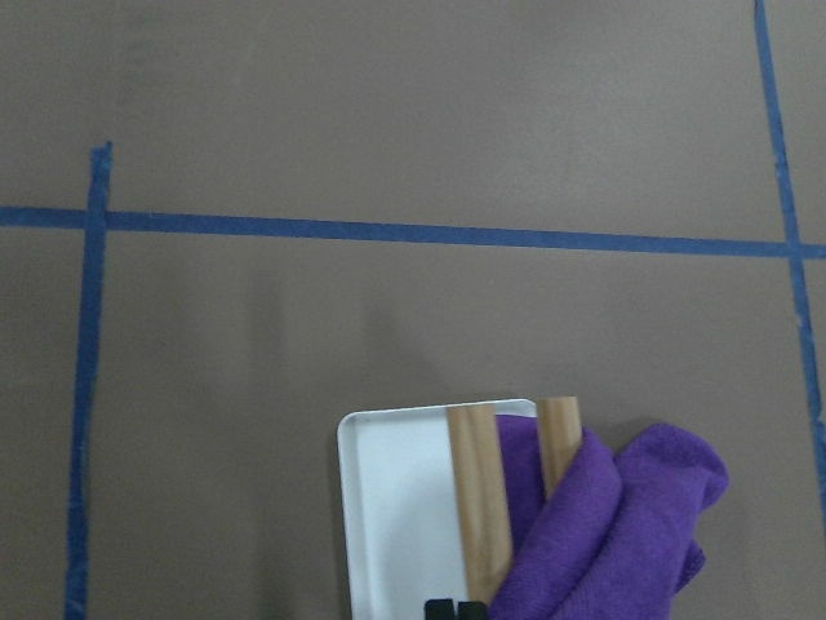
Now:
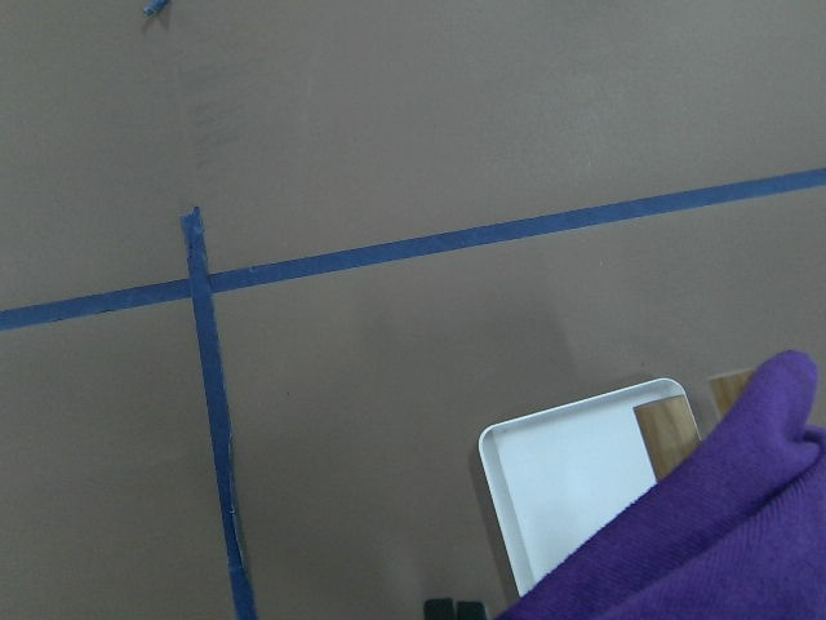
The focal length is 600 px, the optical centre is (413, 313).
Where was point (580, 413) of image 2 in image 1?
[440, 416]
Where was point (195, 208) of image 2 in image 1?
[107, 143]
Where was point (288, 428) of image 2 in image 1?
[155, 377]
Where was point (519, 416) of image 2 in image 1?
[383, 409]
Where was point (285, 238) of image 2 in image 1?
[193, 192]
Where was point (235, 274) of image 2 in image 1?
[135, 217]
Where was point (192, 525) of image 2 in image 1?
[38, 453]
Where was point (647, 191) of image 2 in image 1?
[547, 224]
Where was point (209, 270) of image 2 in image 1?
[108, 207]
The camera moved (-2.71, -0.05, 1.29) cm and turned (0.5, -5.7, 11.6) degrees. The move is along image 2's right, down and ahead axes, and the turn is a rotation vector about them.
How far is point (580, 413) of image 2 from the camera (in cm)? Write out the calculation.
Same point in image 1: (440, 416)
Lens distortion: small
Corrected for the turn = (440, 416) rotated by (-0.5, 5.7, -11.6) degrees = (521, 409)
Disparity in x = 521 - 580 = -59 px
Pixels from centre = 521 - 413 = 108 px
Depth = (focal length * move right - pixels from centre * move ahead) / disparity = (600 * (-2.71) - 108 * 1.29) / (-59) = (-1626 - 139.32) / (-59) = -1765.32 / (-59) = 29.9 cm
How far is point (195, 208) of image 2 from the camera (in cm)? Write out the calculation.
Same point in image 1: (107, 143)
Lens distortion: small
Corrected for the turn = (107, 143) rotated by (-0.5, 5.7, -11.6) degrees = (153, 212)
Disparity in x = 153 - 195 = -42 px
Pixels from centre = 153 - 413 = -260 px
Depth = (focal length * move right - pixels from centre * move ahead) / disparity = (600 * (-2.71) - (-260) * 1.29) / (-42) = (-1626 - (-335.4)) / (-42) = -1290.6 / (-42) = 30.7 cm
